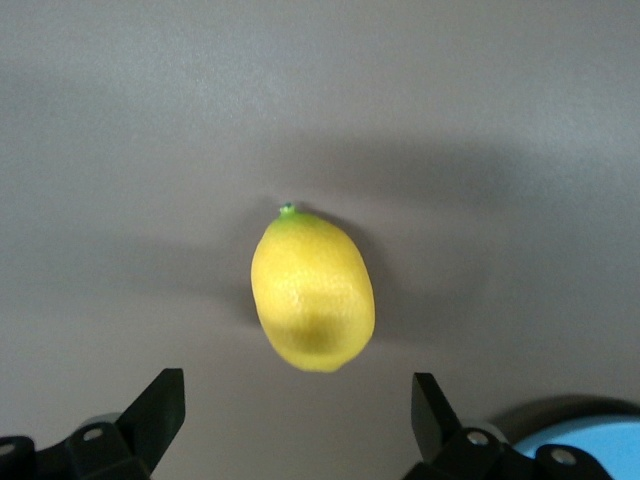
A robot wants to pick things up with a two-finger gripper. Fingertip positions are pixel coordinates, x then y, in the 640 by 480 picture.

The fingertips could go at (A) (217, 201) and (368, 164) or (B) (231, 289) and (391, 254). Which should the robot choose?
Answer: B

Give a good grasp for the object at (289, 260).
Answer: [[241, 300], [386, 264]]

